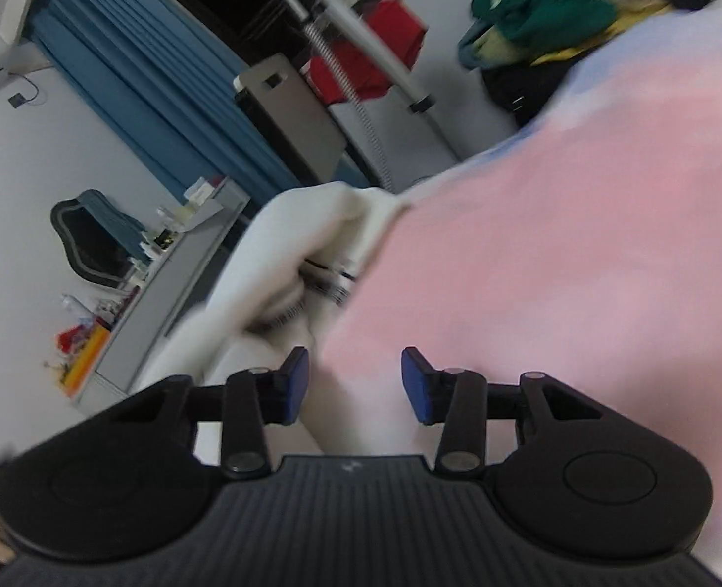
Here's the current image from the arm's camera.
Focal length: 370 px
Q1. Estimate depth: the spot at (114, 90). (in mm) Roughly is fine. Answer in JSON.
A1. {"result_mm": 1447}

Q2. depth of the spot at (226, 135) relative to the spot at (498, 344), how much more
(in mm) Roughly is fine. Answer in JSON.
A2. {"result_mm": 1373}

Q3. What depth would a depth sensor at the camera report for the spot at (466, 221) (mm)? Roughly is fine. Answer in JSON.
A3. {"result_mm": 345}

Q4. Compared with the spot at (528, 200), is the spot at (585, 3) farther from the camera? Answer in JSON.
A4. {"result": true}

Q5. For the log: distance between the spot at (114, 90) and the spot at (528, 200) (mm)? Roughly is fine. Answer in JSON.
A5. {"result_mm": 2137}

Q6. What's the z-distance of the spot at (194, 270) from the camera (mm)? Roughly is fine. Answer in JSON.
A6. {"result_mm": 1366}

